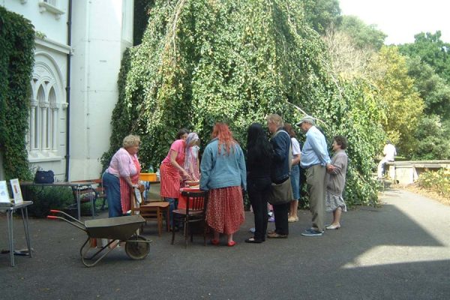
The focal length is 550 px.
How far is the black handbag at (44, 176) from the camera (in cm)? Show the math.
Opposite edges: (34, 177), (54, 177)
Actual size ≈ 39.6 cm
Apparent size = 54 - 34 = 20 px
Depth = focal length · actual size / apparent size = 550 · 39.6 / 20 = 1089.0 cm
